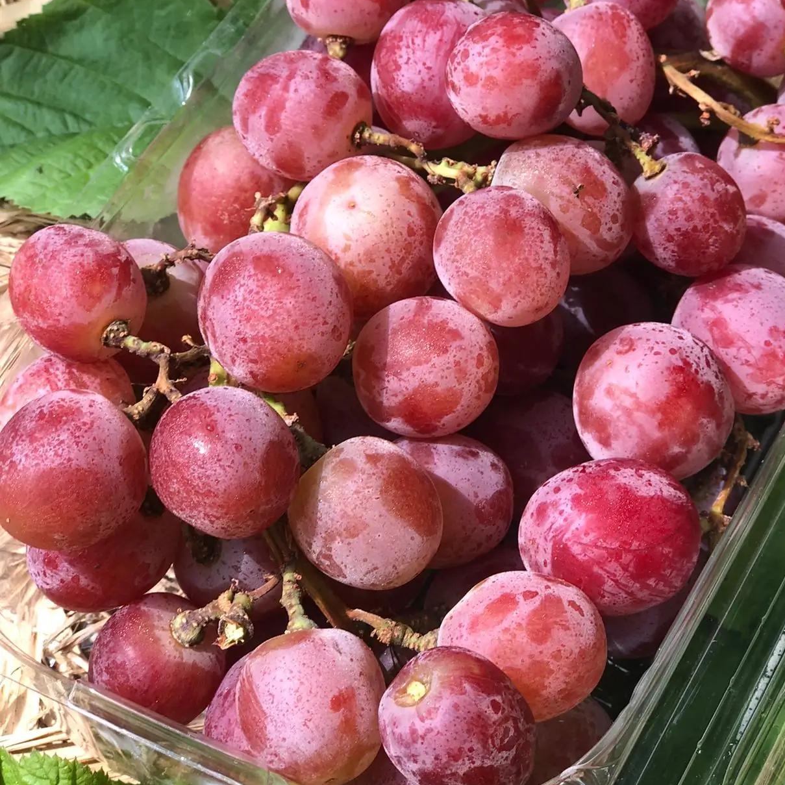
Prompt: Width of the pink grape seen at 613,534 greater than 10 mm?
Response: yes

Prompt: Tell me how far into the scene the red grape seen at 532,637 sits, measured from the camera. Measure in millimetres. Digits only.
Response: 251

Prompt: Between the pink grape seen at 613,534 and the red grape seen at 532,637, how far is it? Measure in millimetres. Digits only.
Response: 20

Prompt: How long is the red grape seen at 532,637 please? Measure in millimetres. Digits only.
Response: 23

